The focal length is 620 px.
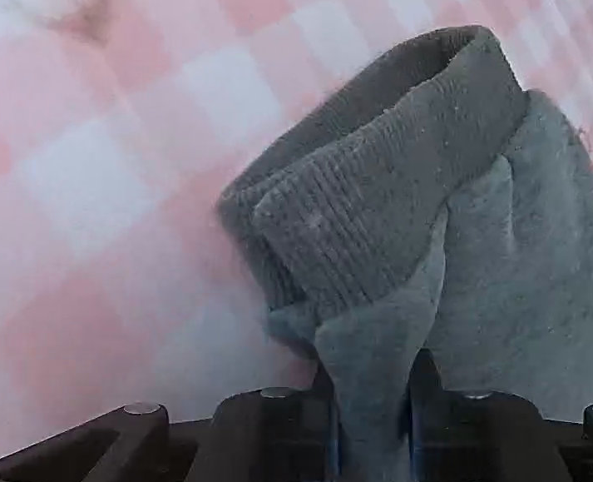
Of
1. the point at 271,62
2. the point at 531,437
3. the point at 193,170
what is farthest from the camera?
the point at 271,62

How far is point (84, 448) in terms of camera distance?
0.086 metres

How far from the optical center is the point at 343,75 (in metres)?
0.196

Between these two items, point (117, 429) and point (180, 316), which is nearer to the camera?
point (117, 429)

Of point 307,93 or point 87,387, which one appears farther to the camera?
point 307,93

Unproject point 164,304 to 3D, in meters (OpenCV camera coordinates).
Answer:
(-0.030, 0.014, 0.140)

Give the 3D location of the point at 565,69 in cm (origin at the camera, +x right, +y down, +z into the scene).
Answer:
(15.6, -10.0, 32.9)

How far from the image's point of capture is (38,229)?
0.405 feet

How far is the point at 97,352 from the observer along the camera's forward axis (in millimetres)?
127

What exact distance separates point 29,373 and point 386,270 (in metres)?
0.082

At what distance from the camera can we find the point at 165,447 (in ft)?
0.303

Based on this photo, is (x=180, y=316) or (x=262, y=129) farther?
(x=262, y=129)

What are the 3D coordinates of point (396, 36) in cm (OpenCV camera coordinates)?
(3.6, -7.6, 21.9)

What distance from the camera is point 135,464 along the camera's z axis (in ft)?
0.267

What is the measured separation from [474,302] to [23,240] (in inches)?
4.50

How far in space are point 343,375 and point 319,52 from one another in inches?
4.15

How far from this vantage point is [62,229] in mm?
127

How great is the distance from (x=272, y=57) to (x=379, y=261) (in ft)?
0.240

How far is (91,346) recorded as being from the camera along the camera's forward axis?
0.416 ft

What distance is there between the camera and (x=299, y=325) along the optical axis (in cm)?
15.6

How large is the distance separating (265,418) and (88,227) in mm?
61

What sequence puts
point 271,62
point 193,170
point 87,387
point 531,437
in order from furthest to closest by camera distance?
point 271,62, point 193,170, point 87,387, point 531,437
